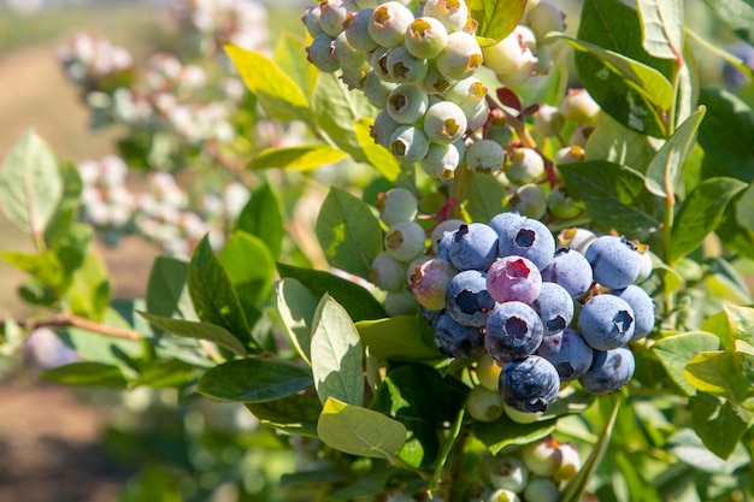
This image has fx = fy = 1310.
<question>What's the camera's distance to pixel (655, 101)?</question>
<answer>Relative to the camera, pixel (655, 101) sits at a depth of 14.7 inches.</answer>
<question>What's the z-distance of the whitish green berry @ (460, 55) from the camera?</question>
<answer>The picture puts the whitish green berry @ (460, 55) at a depth of 13.0 inches.</answer>
<question>For the ripe blue blueberry @ (512, 331) and the unripe green blueberry @ (508, 55), whose distance to the camera is larger?</question>
<answer>Checking the ripe blue blueberry @ (512, 331) against the unripe green blueberry @ (508, 55), the farther from the camera turns out to be the unripe green blueberry.</answer>
<question>Say the depth of the green leaf @ (626, 83).</question>
<answer>The depth of the green leaf @ (626, 83) is 15.0 inches.</answer>
<question>Distance of pixel (617, 207) from the lens?</question>
<answer>The camera is separated from pixel (617, 207) by 15.0 inches.</answer>
<question>Tell me if pixel (601, 179) is nearer to the camera than 30 inches. Return a boolean.</question>
<answer>true</answer>
<question>Tell me how far into the scene pixel (596, 202) sits, measured from the camera.</question>
<answer>The range from the camera to pixel (596, 202) is 14.8 inches.</answer>
